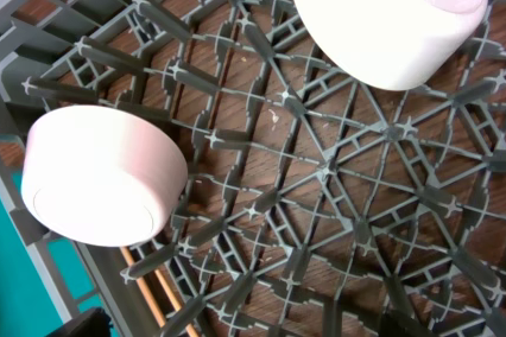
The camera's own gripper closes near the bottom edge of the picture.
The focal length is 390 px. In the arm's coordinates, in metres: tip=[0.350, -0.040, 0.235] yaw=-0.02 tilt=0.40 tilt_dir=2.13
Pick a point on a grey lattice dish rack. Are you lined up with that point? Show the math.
Grey lattice dish rack: at (315, 236)
Where the gripper would land: (307, 204)
Error right in the image ≈ 0.007 m
Error up in the image ≈ -0.027 m
Image right, in the arm's axes = (cos(yaw), sin(yaw)) = (cos(-0.02), sin(-0.02)) = (1.000, -0.020)
Image up, in the arm's axes = (-sin(yaw), cos(yaw)) = (0.020, 1.000)
Move = error right * image right + error up * image up = 0.007 * (1.000, -0.020) + (-0.027) * (0.020, 1.000) = (0.006, -0.027) m
Target = tip + move = (0.350, -0.040) + (0.006, -0.027) = (0.356, -0.067) m
Distance to move = sqrt(0.006^2 + (-0.027)^2) = 0.028 m
Lined up (within 0.02 m)? 0.028 >= 0.02, so no
